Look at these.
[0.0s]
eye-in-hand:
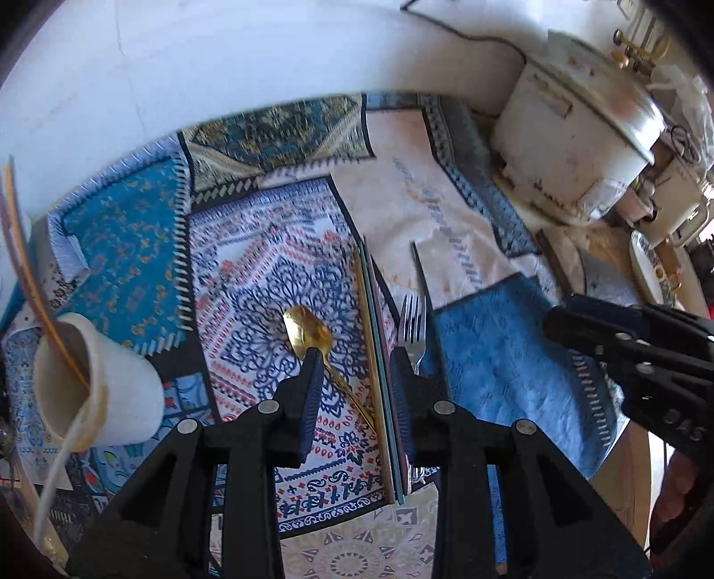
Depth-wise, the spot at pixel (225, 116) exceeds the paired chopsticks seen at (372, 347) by 4.1 centimetres.
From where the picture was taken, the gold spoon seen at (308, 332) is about 20.8 centimetres away.
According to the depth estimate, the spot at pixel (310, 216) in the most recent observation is 27.6 centimetres from the camera.
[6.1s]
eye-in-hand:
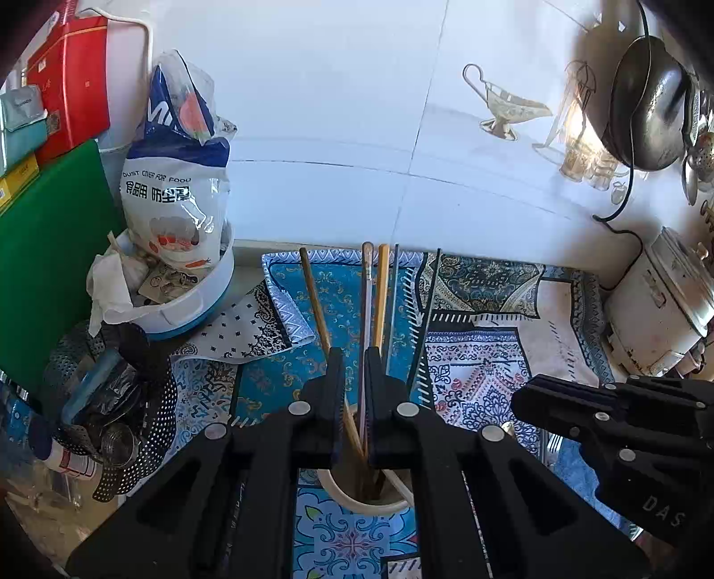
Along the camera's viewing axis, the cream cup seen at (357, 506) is 14.4 centimetres out.
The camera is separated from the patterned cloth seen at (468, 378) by 32.3 centimetres.
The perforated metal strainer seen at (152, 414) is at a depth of 19.9 centimetres.
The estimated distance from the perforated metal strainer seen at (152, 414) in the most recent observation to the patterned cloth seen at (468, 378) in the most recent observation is 37.6 centimetres.
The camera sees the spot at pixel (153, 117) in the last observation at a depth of 14.2 centimetres.
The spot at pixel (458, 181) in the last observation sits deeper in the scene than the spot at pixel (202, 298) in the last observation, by 6.5 centimetres.
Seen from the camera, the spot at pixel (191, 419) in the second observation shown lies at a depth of 23.7 centimetres.
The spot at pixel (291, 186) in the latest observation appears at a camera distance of 32.3 centimetres.
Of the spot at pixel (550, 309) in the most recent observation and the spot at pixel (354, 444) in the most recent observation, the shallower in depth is the spot at pixel (354, 444) in the most recent observation.
